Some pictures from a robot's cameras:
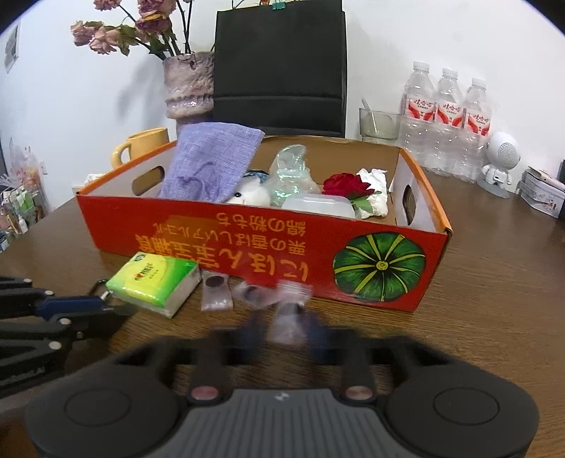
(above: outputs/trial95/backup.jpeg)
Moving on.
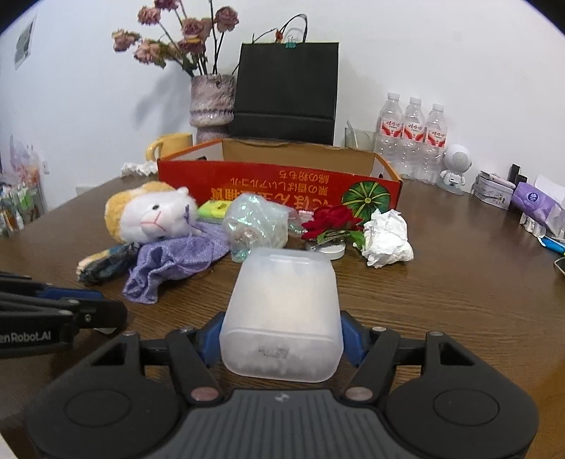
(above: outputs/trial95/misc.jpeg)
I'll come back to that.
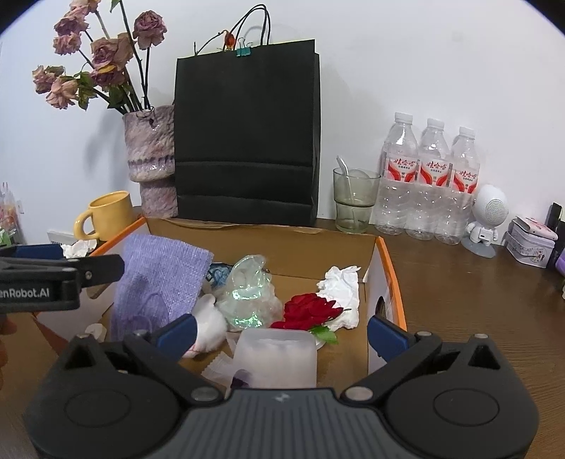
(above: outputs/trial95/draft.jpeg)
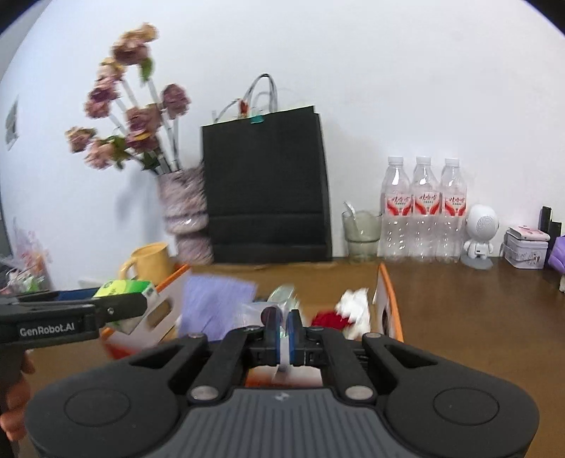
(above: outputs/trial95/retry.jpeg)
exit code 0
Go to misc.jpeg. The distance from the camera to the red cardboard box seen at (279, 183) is 0.311 m.
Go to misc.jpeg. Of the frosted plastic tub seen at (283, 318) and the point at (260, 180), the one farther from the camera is the point at (260, 180).
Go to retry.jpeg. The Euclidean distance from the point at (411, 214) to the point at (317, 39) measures 0.446 m.
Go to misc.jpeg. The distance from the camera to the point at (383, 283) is 0.231 m.
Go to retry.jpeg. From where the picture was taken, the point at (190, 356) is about 0.074 m away.
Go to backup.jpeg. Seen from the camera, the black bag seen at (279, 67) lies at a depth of 0.382 m.
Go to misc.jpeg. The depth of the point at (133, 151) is 0.846 m.
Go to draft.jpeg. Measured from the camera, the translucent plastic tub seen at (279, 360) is 0.183 m away.
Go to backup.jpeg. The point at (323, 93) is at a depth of 0.386 m.
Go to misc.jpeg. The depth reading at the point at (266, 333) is 0.111 m.
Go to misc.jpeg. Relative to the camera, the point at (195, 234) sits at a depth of 0.244 m.
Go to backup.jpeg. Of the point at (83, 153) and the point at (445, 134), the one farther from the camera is the point at (83, 153).
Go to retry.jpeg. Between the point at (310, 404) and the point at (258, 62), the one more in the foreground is the point at (310, 404).
